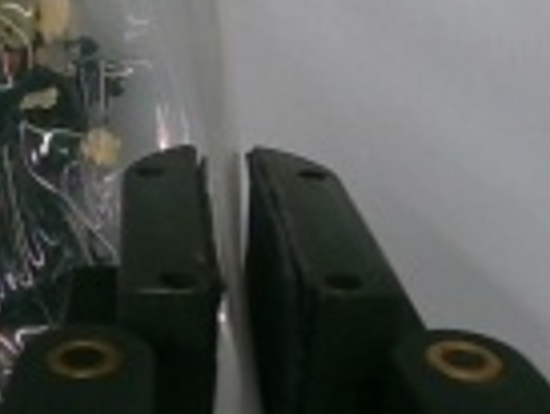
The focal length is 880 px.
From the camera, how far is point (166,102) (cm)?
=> It's 13.2 cm away.
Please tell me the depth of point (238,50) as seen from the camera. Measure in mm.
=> I'd say 148 mm.
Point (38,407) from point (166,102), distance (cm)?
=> Somewhere around 7.4 cm.
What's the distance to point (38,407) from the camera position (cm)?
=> The camera is 6.5 cm from point (38,407).
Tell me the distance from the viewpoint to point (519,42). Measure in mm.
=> Point (519,42) sits about 149 mm away.
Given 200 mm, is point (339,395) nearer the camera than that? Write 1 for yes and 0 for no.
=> 1
